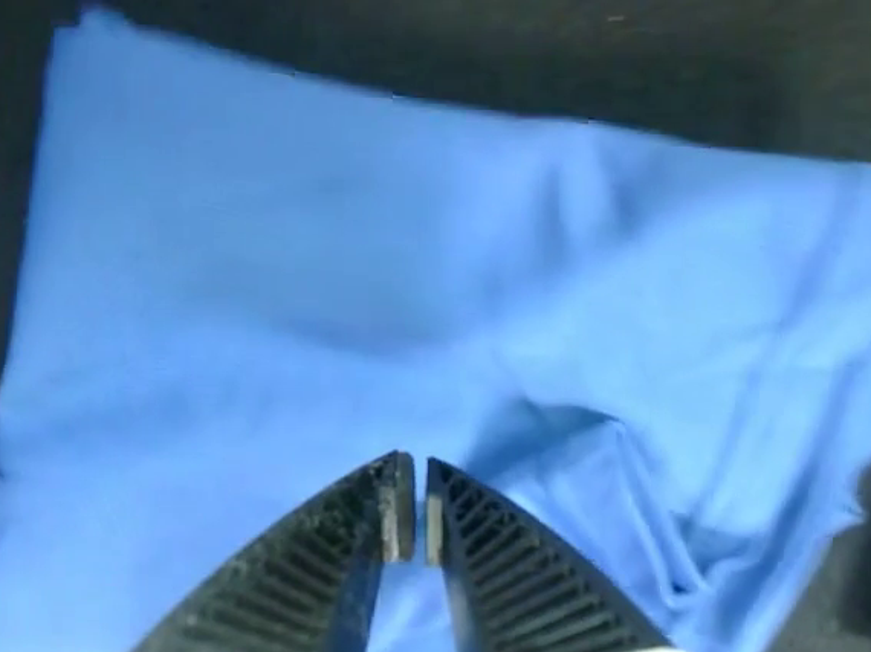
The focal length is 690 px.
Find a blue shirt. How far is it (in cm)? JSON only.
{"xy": [336, 292], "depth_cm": 16.3}
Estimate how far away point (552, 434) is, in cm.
16.4
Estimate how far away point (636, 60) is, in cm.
15.3
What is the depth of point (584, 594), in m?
0.09
